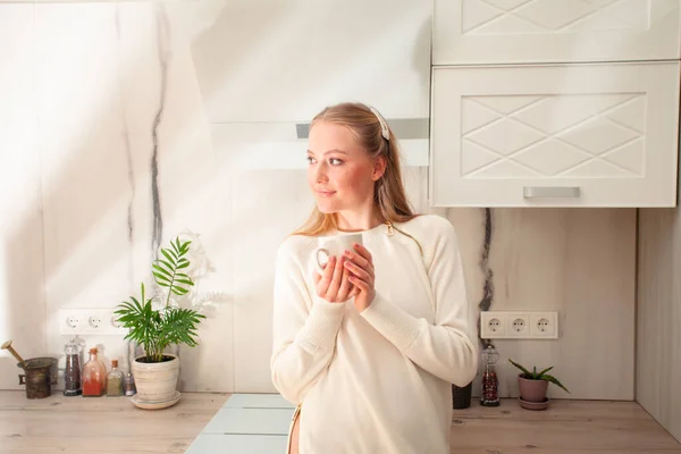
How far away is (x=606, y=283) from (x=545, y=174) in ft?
1.71

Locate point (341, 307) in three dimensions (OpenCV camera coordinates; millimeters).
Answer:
(1, 146, 1062)

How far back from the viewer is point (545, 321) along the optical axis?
1862 millimetres

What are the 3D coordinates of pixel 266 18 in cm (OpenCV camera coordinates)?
(-23, -65, 182)

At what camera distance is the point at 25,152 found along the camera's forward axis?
1.95 meters

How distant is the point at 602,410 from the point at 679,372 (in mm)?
310

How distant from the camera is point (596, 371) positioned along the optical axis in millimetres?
1873

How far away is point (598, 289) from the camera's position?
1.86 metres

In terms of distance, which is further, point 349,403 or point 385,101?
point 385,101

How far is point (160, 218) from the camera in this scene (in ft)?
6.33

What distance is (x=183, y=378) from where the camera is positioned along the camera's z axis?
6.37 ft

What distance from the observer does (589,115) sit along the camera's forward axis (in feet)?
5.10

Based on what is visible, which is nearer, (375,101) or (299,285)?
(299,285)

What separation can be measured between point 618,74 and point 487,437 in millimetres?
1034

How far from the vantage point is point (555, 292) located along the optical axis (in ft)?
6.12

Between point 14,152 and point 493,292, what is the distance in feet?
5.45

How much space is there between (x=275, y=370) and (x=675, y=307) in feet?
3.73

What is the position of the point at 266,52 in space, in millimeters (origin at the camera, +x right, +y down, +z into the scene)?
(-234, -549, 1828)

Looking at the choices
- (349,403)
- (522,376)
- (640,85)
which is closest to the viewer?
(349,403)

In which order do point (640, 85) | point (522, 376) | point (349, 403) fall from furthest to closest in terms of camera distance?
point (522, 376)
point (640, 85)
point (349, 403)

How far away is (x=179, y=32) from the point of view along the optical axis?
188 cm

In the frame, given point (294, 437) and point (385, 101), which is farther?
point (385, 101)

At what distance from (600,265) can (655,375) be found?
0.36m
